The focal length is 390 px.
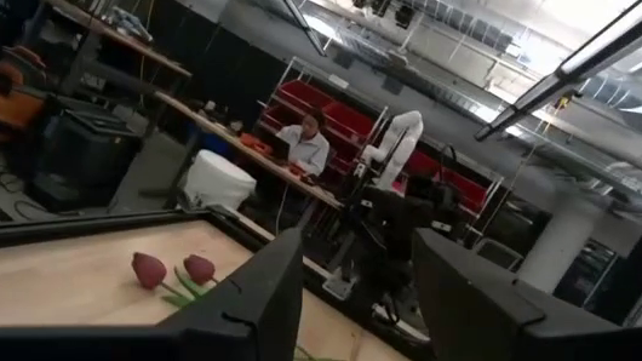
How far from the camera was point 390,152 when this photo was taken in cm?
256.8

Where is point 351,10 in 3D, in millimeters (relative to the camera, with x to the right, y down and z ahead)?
(316, -1742, 4002)

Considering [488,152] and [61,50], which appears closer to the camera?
[61,50]

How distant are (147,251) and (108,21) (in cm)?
353.0

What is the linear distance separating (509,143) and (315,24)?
238.0 centimetres

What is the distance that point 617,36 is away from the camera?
1.502m

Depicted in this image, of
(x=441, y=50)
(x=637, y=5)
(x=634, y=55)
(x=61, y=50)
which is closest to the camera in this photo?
(x=637, y=5)

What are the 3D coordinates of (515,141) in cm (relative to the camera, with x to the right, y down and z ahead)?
(195.6, -39.5, 391.1)

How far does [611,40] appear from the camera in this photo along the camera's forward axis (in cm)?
154.8

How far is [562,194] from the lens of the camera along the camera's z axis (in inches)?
148.85

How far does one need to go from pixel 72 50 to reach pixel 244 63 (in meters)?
1.485

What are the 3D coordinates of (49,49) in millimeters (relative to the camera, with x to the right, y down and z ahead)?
(-2143, -1035, 3077)

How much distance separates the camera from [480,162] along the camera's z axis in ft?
13.024

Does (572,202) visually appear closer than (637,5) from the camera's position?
No

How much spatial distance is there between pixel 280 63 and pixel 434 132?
1.741 m

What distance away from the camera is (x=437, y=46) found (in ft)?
12.255

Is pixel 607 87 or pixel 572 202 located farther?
pixel 572 202

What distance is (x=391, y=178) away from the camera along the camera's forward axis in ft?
8.504

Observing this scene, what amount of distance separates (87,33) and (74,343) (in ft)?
12.398

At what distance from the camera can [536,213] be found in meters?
3.820

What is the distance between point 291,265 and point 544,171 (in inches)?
171.56

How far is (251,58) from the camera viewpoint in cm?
398.9

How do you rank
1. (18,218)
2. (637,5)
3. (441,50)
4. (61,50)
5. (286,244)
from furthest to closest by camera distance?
(441,50), (61,50), (18,218), (637,5), (286,244)
